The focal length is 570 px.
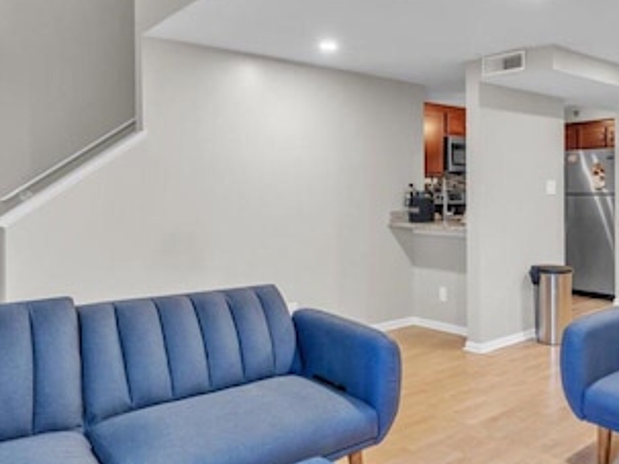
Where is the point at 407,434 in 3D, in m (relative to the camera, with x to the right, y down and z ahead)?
(0.54, 1.06, 3.04)

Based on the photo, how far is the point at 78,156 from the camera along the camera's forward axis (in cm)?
465

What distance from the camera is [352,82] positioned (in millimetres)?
4872

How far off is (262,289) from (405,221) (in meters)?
2.63

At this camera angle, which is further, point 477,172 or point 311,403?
point 477,172

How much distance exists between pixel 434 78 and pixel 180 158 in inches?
89.6

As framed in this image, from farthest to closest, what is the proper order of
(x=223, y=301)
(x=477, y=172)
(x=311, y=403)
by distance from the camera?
1. (x=477, y=172)
2. (x=223, y=301)
3. (x=311, y=403)

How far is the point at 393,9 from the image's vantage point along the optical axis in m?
3.08

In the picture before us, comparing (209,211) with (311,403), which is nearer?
(311,403)

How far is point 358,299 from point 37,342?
299 cm

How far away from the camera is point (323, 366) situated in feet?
8.54

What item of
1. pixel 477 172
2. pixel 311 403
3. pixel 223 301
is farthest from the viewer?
pixel 477 172

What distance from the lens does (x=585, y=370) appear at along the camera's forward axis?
2.37 meters

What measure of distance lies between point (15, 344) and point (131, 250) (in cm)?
170

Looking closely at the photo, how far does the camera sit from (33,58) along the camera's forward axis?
4.52 metres

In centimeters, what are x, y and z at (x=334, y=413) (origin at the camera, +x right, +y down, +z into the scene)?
(11, 68, 223)

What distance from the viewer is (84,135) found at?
187 inches

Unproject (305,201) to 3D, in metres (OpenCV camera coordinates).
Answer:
(0.01, -0.26, 4.70)

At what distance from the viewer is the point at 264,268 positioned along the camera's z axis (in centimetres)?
456

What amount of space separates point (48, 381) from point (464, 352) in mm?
2941

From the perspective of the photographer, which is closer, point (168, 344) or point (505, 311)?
point (168, 344)

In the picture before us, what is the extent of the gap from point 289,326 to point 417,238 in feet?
9.02

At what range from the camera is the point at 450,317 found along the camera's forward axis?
500 centimetres
